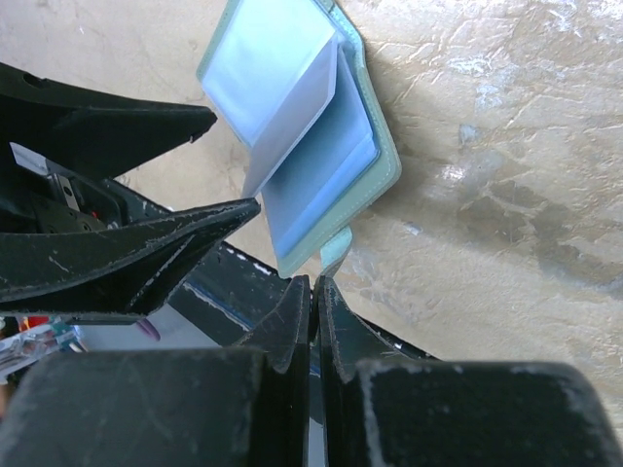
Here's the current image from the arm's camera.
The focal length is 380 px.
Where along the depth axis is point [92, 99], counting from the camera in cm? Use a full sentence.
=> Relative to the camera, point [92, 99] sits at a depth of 16.7 centimeters.
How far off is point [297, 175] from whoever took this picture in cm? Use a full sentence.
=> Point [297, 175] lies at roughly 19.3 centimeters from the camera.
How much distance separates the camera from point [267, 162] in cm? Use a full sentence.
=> Point [267, 162] sits 18.9 centimeters from the camera.
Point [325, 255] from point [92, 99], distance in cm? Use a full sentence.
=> The estimated distance from point [92, 99] to point [325, 255] is 12.8 centimeters.
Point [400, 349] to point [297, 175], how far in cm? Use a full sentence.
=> The distance separating point [400, 349] and point [297, 175] is roughly 11.9 centimeters.
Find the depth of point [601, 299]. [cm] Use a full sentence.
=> The distance between the lens and point [601, 299] is 15.2 centimeters.
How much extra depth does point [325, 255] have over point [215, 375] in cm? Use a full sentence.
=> How much farther point [325, 255] is than point [215, 375] from the camera: 16.5 centimeters.
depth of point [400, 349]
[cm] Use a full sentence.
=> Seen from the camera, point [400, 349] lies at a depth of 22.7 centimeters.
